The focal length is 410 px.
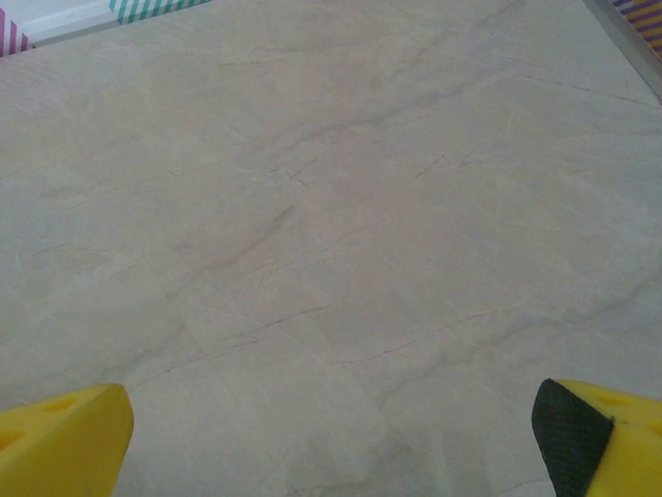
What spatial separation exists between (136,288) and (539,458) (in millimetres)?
236

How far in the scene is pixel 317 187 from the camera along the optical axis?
0.864 ft

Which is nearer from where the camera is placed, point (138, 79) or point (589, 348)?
point (589, 348)

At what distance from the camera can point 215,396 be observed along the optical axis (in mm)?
215

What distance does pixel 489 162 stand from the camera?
0.824 feet

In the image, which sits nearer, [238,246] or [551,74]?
[238,246]

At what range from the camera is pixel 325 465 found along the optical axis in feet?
0.63

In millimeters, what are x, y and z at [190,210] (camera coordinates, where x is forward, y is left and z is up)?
(271, 90, 26)

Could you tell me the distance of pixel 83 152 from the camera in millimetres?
312

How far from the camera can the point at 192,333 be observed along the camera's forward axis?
233mm

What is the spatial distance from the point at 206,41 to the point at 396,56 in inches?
6.54

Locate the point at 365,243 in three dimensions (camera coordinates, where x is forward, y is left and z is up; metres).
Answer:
(0.240, -0.023, 0.004)

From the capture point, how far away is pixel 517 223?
0.758 ft

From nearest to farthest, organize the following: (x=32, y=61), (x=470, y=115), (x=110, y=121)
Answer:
(x=470, y=115) < (x=110, y=121) < (x=32, y=61)

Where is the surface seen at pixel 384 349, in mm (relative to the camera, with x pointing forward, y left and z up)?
(212, -30, -52)

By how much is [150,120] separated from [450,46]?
0.24 m

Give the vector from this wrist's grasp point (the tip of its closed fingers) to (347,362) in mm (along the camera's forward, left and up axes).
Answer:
(119, -9, -24)

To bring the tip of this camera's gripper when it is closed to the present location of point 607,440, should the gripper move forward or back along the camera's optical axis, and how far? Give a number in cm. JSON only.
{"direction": "back", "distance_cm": 2.2}

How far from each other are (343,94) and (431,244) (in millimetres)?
135

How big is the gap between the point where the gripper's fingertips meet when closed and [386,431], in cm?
11.8

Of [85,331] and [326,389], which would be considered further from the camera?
[85,331]

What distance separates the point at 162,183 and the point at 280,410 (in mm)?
176

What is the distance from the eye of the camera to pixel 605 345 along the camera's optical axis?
19.6 centimetres

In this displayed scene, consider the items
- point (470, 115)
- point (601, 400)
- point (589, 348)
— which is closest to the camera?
point (601, 400)

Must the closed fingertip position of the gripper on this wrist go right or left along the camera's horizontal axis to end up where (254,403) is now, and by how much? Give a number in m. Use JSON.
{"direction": "left", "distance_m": 0.038}

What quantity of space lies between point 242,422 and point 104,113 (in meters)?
0.27

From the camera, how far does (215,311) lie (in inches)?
9.31
